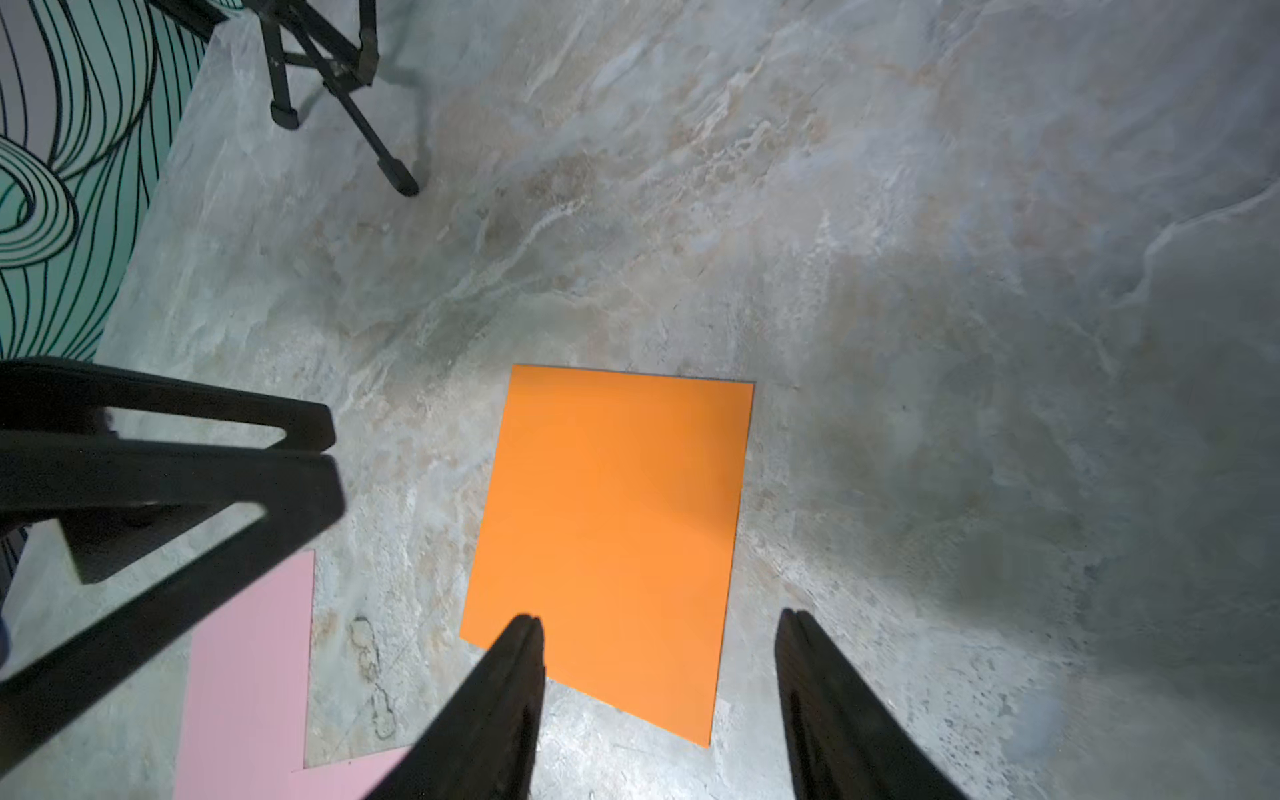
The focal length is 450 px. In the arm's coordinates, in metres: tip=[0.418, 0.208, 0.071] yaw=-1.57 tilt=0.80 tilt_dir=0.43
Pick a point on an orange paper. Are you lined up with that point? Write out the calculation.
Orange paper: pixel (615, 487)
Where the gripper would land if lowered straight down: (733, 597)
Gap right in the picture ≈ -0.047 m
Gap up in the picture ≈ 0.037 m
Picture right, in the arm's axes = (cos(yaw), sin(yaw)) = (cos(-1.57), sin(-1.57)) = (0.001, -1.000)
Picture up, in the arm's axes = (-sin(yaw), cos(yaw)) = (1.000, 0.001)
Move = gap right * picture right + gap up * picture up = -0.047 * (0.001, -1.000) + 0.037 * (1.000, 0.001) = (0.037, 0.047) m
New position = tip + move = (0.418, 0.208) + (0.037, 0.047) = (0.455, 0.255) m
Length of the move = sqrt(0.037^2 + 0.047^2) = 0.060 m
Lined up (within 0.02 m)? 0.060 >= 0.02, so no
